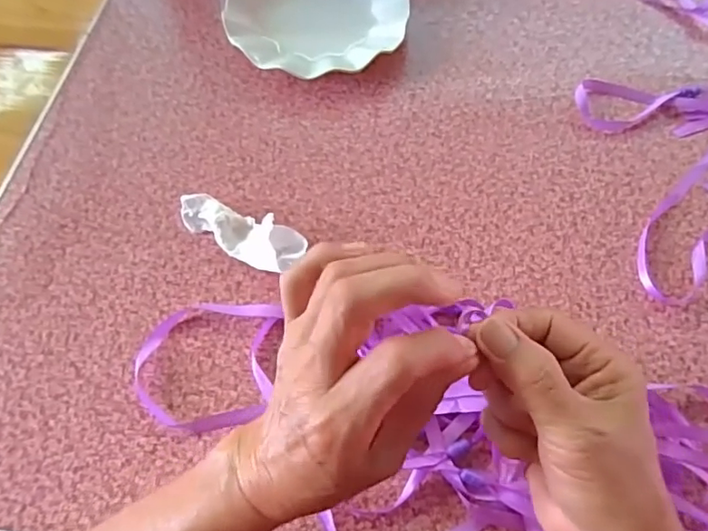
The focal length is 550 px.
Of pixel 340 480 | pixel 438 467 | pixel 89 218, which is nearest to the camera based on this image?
pixel 340 480

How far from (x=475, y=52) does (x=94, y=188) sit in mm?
381

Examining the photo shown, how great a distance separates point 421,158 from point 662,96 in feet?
0.795

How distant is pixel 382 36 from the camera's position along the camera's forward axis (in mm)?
532

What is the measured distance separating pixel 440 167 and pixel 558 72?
0.548ft

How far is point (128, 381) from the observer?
0.409 metres

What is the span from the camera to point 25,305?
438mm

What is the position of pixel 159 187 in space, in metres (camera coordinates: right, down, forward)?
(-0.167, -0.069, 0.482)

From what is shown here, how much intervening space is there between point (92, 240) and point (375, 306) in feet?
1.079

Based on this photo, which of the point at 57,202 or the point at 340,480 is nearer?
the point at 340,480

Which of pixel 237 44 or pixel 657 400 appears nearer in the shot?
pixel 657 400

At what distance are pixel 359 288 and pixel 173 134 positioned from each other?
14.04 inches

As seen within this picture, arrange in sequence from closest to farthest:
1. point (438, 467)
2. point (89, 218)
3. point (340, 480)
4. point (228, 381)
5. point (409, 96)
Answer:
1. point (340, 480)
2. point (438, 467)
3. point (228, 381)
4. point (89, 218)
5. point (409, 96)

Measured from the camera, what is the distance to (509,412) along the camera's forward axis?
0.269 metres

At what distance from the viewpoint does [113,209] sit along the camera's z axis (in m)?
0.474

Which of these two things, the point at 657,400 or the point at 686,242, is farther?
the point at 686,242

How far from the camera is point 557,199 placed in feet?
1.527

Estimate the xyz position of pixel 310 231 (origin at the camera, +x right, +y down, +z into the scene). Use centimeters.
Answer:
(-3.5, -2.9, 46.1)

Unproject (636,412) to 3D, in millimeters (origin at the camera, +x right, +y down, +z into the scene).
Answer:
(128, 66, 244)

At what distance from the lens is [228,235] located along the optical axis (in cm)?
44.7

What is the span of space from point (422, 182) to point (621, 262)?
176 mm

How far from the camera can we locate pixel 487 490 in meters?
0.357

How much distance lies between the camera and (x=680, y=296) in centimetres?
42.0
